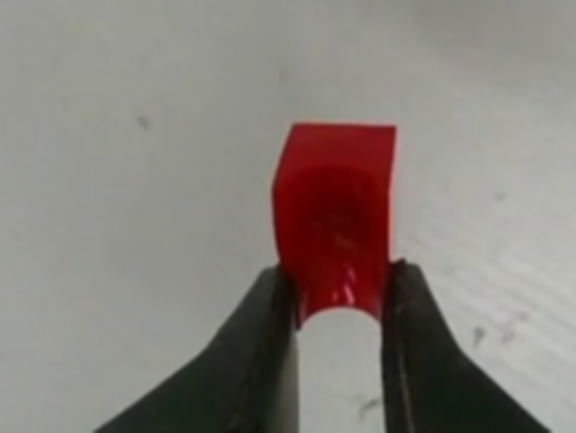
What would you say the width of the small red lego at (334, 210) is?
approximately 1.6 cm
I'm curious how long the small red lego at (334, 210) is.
approximately 2.7 cm
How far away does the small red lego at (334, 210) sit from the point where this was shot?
approximately 13.3 cm
